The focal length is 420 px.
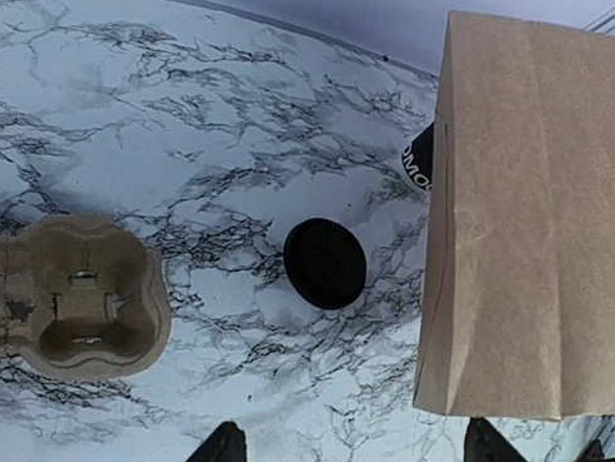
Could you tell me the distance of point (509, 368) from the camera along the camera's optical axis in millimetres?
167

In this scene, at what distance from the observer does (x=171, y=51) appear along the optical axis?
15.74 inches

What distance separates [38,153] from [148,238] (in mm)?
115

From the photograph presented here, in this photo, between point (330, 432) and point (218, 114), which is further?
point (218, 114)

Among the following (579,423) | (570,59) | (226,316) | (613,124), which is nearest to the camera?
(613,124)

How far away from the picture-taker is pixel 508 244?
0.187 meters

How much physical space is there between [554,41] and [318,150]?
0.284 m

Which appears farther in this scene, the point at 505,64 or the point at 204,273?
the point at 204,273

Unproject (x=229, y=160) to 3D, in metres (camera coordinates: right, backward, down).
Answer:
(-0.074, -0.389, -0.065)

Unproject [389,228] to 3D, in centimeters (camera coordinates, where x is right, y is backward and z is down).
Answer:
(9.3, -47.5, -0.3)

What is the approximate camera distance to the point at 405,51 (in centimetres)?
66.6

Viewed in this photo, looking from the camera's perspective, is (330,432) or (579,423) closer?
(330,432)

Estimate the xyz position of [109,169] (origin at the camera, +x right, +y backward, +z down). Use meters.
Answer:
(-0.163, -0.318, -0.049)

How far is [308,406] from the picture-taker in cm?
33.2

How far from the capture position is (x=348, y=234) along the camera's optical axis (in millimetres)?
417

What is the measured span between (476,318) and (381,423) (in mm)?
232

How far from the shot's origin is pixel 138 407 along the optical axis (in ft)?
0.859

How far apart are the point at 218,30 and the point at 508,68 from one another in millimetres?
349

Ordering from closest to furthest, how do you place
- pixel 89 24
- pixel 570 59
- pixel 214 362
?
pixel 570 59 → pixel 214 362 → pixel 89 24

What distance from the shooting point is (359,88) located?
560mm

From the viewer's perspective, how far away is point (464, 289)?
0.185m

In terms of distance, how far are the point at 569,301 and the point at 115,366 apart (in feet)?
0.811

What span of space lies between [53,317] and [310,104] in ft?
1.188
